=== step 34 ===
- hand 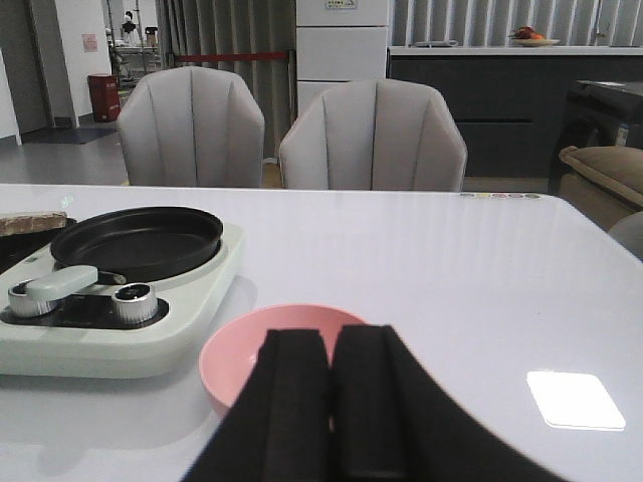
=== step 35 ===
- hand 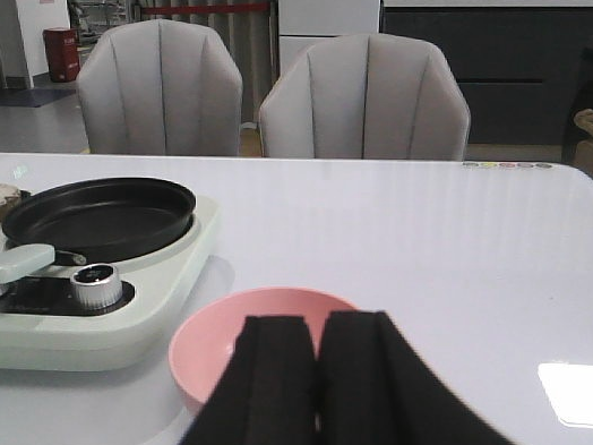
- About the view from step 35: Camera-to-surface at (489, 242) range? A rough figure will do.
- The estimated depth of the surface at (489, 242) from the camera is 620 mm.
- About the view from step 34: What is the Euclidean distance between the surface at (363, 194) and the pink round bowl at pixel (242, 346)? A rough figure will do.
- Going straight from the surface at (363, 194) to the pink round bowl at pixel (242, 346) covers 557 mm.
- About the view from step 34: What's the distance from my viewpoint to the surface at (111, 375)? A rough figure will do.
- Seen from the camera, the surface at (111, 375) lies at a depth of 375 mm.
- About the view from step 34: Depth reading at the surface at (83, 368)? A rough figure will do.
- The z-distance from the camera to the surface at (83, 368) is 373 mm.
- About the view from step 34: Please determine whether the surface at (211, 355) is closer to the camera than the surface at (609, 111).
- Yes
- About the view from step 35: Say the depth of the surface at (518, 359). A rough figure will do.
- Judging by eye, the surface at (518, 359) is 431 mm from the camera.
